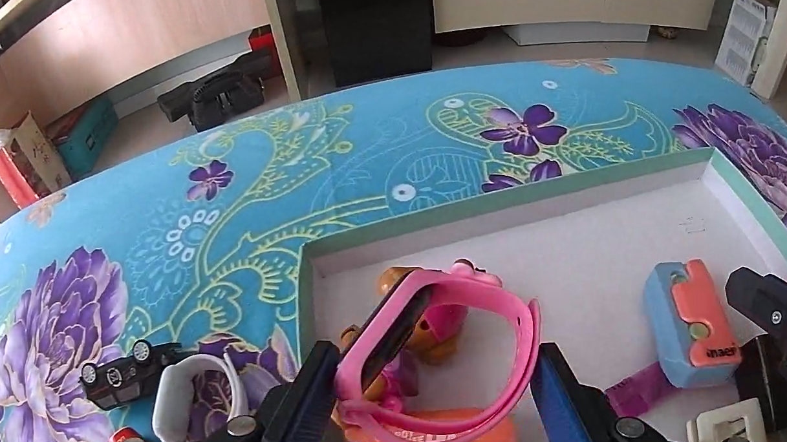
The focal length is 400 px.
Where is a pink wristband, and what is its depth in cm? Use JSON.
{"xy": [469, 289], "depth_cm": 12.3}
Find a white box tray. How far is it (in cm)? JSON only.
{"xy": [580, 242], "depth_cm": 22.3}
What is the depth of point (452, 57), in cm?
124.8
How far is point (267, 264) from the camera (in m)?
0.229
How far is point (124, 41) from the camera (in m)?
0.910
